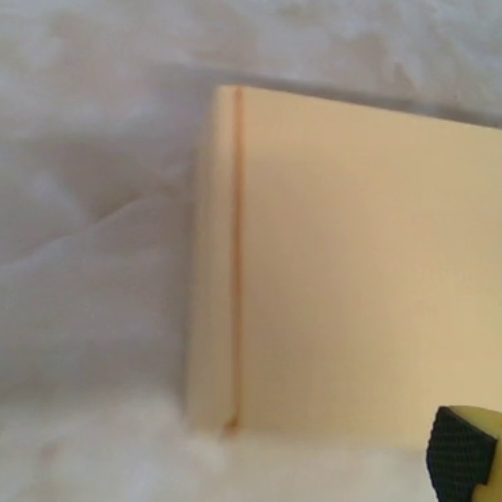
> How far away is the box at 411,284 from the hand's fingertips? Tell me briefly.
I'd put it at 91 mm.
